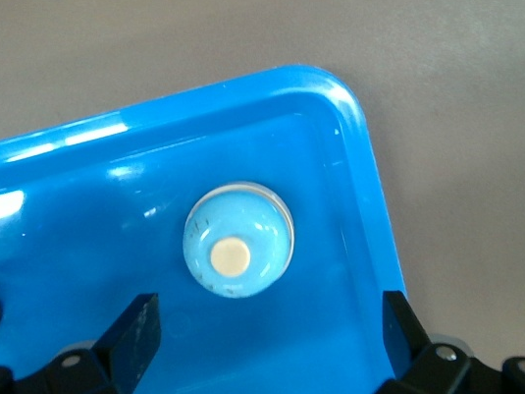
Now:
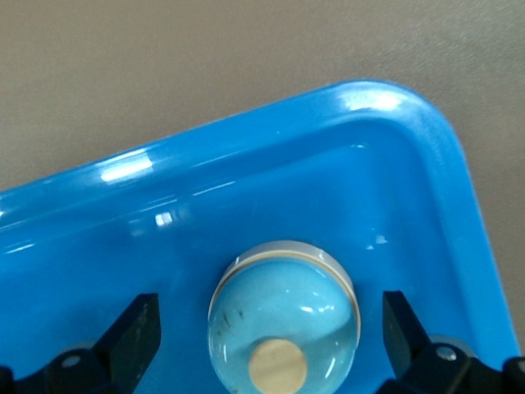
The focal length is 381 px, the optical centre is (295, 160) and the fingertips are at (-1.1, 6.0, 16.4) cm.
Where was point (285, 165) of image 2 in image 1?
[243, 126]
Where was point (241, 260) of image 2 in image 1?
[210, 192]
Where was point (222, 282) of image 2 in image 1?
[195, 207]
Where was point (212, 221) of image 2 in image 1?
[188, 165]
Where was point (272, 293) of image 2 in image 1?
[231, 211]
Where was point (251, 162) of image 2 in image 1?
[216, 121]
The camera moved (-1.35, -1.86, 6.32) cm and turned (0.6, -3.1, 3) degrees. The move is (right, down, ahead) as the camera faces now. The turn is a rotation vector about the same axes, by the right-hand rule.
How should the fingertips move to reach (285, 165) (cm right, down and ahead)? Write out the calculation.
In image 1: (243, 126)
Lens distortion: small
With the camera's turn undone = (243, 126) rotated by (-0.6, 3.1, -3) degrees = (262, 132)
Parallax in y = 132 - 165 = -33 px
Pixels from centre = 132 - 160 = -28 px
Depth = (focal length · move down - pixels from centre · move ahead) / parallax = (381 · (-1.86) - (-28) · 6.32) / (-33) = (-708.66 - (-176.96)) / (-33) = -531.7 / (-33) = 16.1 cm
Right of the camera = (x - centre x) · depth / focal length = (285 - 295) · 16.1 / 381 = -0.4 cm
Down from the camera = (y - centre y) · depth / focal length = (165 - 160) · 16.1 / 381 = 0.2 cm
Offset = (right, down, depth) - fingertips = (-0.4, 0.2, 16.1) - (-1.1, 6.0, 16.4) = (0.7, -5.8, -0.3) cm
Between the fingers? no
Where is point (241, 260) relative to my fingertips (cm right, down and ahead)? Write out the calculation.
In image 1: (210, 192)
Lens distortion: small
With the camera's turn undone = (210, 192) rotated by (-0.6, 3.1, -3) degrees = (233, 199)
Parallax in y = 199 - 260 = -61 px
Pixels from centre = 199 - 160 = 39 px
Depth = (focal length · move down - pixels from centre · move ahead) / parallax = (381 · (-1.86) - 39 · 6.32) / (-61) = (-708.66 - 246.48) / (-61) = -955.14 / (-61) = 15.7 cm
Right of the camera = (x - centre x) · depth / focal length = (241 - 295) · 15.7 / 381 = -2.2 cm
Down from the camera = (y - centre y) · depth / focal length = (260 - 160) · 15.7 / 381 = 4.1 cm
Offset = (right, down, depth) - fingertips = (-2.2, 4.1, 15.7) - (-1.1, 6.0, 16.4) = (-1.1, -1.9, -0.7) cm
Between the fingers? no
